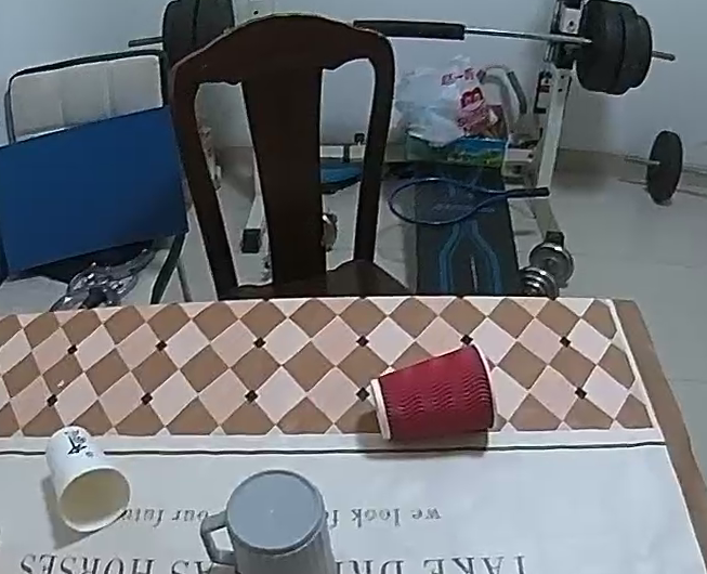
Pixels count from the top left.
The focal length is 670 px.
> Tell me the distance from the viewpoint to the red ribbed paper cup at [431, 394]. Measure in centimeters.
61.6cm
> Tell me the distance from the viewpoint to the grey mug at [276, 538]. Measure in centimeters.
46.2cm
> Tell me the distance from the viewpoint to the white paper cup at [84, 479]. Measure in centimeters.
55.9cm
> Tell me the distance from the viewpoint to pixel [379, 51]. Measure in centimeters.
122.9cm
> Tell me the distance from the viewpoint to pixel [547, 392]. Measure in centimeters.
69.8cm
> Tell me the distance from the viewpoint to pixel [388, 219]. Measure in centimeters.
206.4cm
